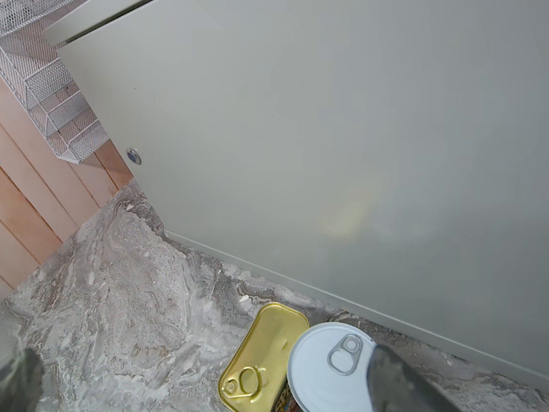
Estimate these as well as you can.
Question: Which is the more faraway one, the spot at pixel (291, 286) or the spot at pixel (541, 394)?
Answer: The spot at pixel (291, 286) is the farther one.

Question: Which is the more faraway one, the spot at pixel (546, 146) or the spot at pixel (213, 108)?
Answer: The spot at pixel (213, 108) is the farther one.

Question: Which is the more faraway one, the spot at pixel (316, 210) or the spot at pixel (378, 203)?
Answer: The spot at pixel (316, 210) is the farther one.

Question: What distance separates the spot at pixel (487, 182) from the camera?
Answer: Maybe 21 centimetres.

